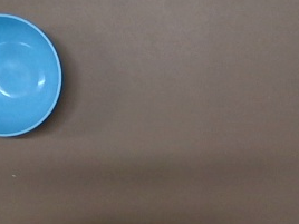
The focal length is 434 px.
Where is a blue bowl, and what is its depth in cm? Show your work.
Pixel: (1, 75)
Edges: (2, 15), (2, 136)
Span in pixels = 136 − 15 = 121 px
Physical span ≈ 13.6 cm
Depth = focal length × physical span / span in pixels = 434 × 13.6 / 121 = 48.8 cm
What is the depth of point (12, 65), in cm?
51.2
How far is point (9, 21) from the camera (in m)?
0.474
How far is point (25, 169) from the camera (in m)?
0.540
